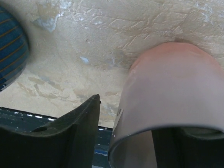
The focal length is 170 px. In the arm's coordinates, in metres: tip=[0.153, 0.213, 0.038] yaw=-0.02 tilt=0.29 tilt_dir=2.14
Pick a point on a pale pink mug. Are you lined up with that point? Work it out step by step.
Pale pink mug: pixel (182, 87)
Where the gripper would land: (123, 107)
Error right in the picture ≈ 0.039 m
Error up in the picture ≈ 0.045 m
Picture right, in the arm's axes = (cos(yaw), sin(yaw)) = (cos(-0.02), sin(-0.02)) = (1.000, -0.020)
Picture up, in the arm's axes = (-sin(yaw), cos(yaw)) = (0.020, 1.000)
Move = error right × picture right + error up × picture up = 0.039 × (1.000, -0.020) + 0.045 × (0.020, 1.000) = (0.040, 0.044) m
New position = tip + move = (0.153, 0.213) + (0.040, 0.044) = (0.193, 0.257) m
Distance to move = √(0.040² + 0.044²) = 0.059 m
Lined up (within 0.02 m)? 0.059 ≥ 0.02, so no
